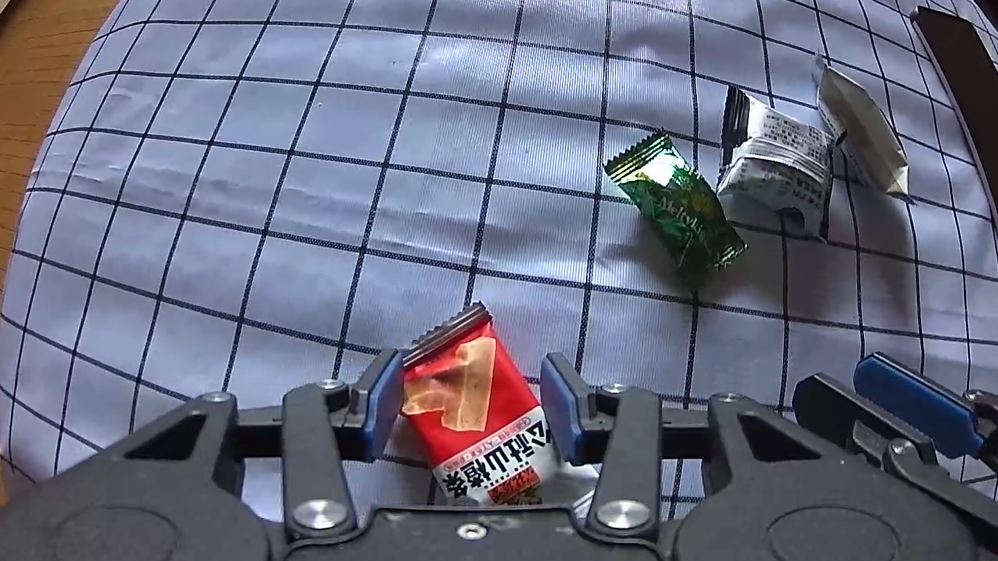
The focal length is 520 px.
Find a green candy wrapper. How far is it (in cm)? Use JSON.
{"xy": [682, 208], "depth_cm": 17.5}
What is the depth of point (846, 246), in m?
0.18
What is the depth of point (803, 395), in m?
0.13
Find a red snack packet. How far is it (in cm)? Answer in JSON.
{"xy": [478, 421], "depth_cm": 14.3}
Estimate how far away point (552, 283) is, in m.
0.18
